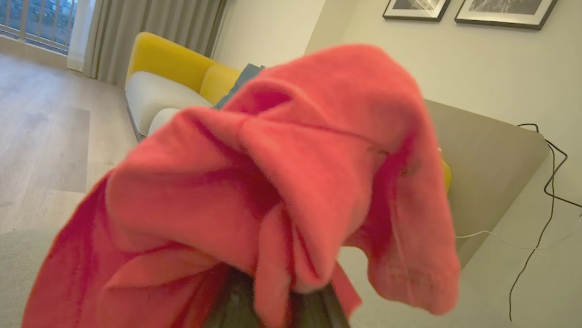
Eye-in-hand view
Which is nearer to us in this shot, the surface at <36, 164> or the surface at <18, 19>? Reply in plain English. The surface at <36, 164>, it seems.
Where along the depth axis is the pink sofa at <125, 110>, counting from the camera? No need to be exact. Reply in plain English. This image doesn't seem to have a pink sofa in it.
